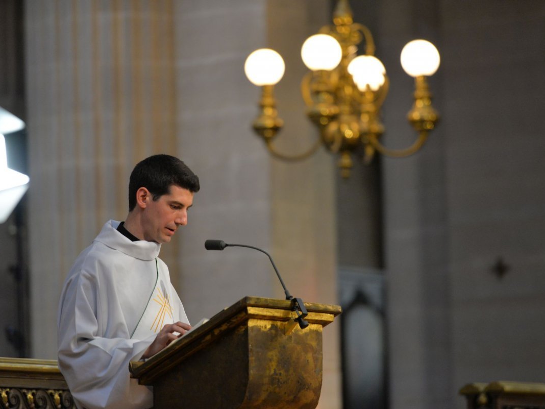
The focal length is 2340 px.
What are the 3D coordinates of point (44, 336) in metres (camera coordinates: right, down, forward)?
(-1.87, 1.08, 19.24)

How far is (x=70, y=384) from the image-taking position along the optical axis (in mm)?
7240

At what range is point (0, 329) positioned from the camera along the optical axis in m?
21.5

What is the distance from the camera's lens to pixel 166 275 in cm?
813

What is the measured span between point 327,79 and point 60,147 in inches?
112

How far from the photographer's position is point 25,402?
31.8ft

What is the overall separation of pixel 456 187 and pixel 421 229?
4.19 feet

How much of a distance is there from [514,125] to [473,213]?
39.2 inches

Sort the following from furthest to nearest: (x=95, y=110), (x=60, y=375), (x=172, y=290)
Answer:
(x=95, y=110) → (x=60, y=375) → (x=172, y=290)

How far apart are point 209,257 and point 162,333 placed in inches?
513

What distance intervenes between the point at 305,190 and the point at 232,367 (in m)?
14.0

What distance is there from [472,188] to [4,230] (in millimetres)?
4631

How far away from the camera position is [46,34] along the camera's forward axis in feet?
66.0

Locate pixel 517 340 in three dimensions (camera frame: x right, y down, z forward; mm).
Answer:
(2329, 1289, 22230)

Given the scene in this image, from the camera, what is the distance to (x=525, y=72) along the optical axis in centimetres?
2268

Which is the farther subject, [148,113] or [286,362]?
[148,113]

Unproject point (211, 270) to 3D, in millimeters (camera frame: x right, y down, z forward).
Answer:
(-527, 564, 20048)

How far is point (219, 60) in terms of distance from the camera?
20.5 metres

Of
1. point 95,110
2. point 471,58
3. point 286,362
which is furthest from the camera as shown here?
point 471,58

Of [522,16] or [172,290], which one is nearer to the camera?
[172,290]

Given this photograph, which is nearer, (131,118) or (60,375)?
(60,375)

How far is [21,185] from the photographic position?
21.9 metres

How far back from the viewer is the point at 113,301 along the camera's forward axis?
24.3 ft
